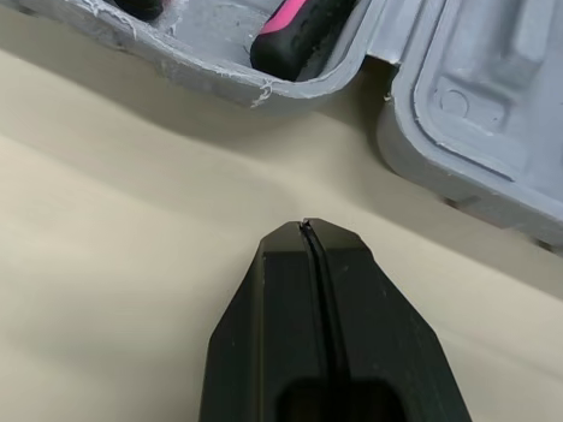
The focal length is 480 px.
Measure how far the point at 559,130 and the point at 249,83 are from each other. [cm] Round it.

8

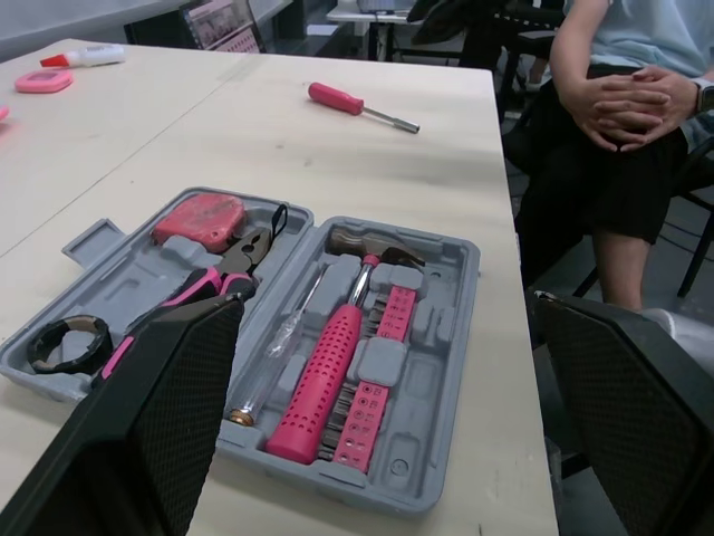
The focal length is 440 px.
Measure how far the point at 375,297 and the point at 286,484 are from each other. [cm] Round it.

13

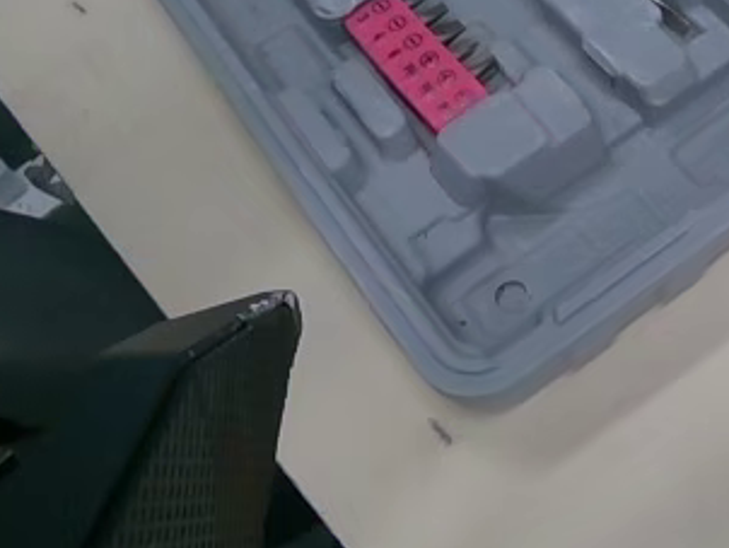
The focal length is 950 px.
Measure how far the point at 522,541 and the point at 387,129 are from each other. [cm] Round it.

10

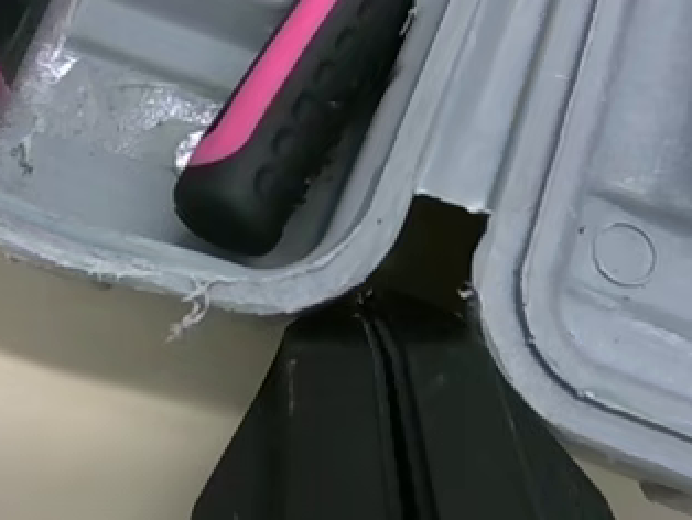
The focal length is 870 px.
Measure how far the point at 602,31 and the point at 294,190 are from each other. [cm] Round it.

4

